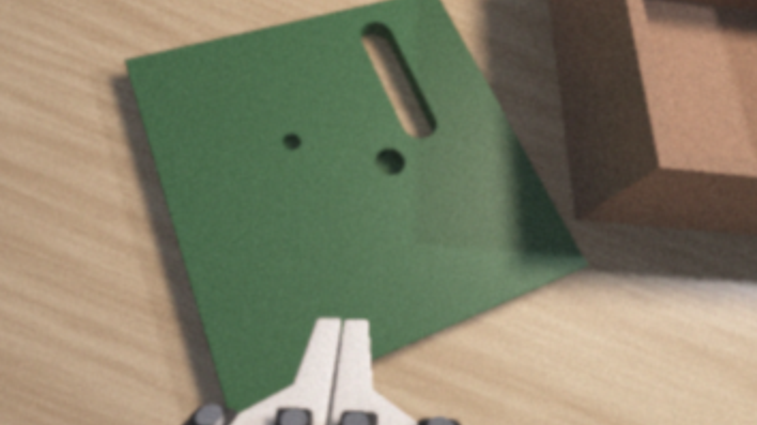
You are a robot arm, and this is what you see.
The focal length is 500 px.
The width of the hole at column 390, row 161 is 1.3 cm.
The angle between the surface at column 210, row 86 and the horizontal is 0 degrees.
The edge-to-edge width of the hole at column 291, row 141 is 0.8 cm.
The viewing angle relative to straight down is 21 degrees.
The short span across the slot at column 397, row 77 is 1.6 cm.
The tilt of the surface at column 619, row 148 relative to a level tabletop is 90 degrees.
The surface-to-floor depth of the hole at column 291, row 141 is 0.5 cm.
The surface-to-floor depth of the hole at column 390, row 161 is 0.7 cm.
